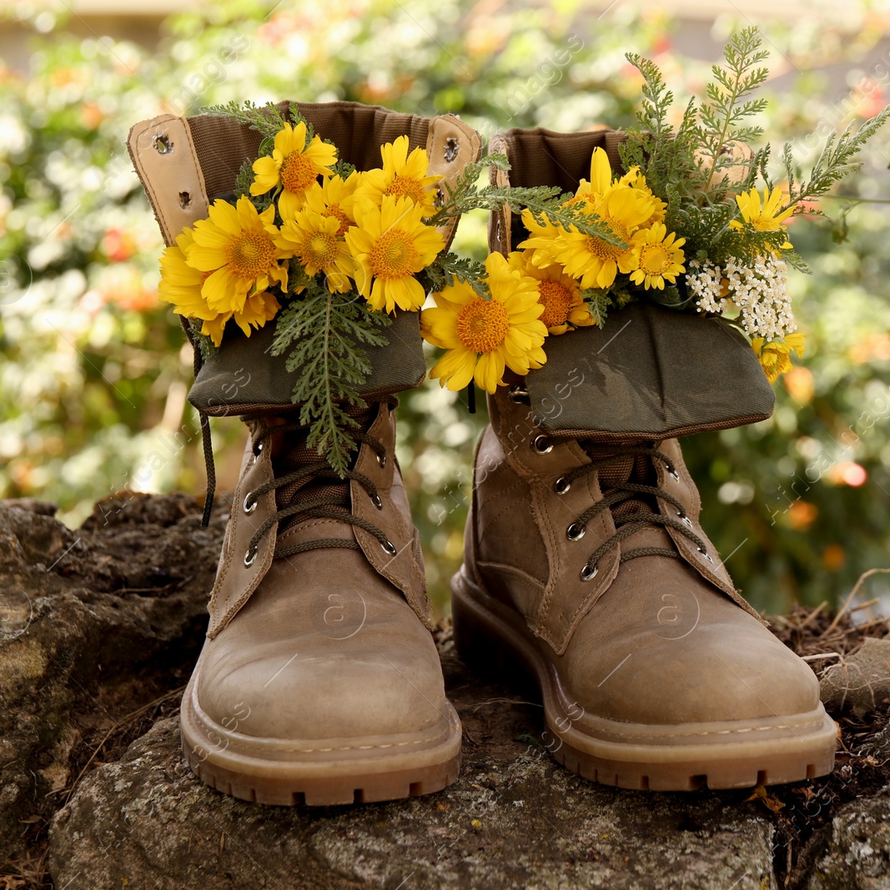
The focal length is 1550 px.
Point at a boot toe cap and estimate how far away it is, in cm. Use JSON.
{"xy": [322, 690], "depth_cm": 61.6}
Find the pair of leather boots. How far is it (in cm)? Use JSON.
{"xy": [530, 540], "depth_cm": 72.6}
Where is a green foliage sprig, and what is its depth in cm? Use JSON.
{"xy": [329, 363], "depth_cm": 65.0}
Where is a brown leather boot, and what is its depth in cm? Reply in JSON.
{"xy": [311, 530], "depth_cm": 70.1}
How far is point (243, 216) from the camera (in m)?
0.656
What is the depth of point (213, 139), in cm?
69.3
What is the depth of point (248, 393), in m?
0.658
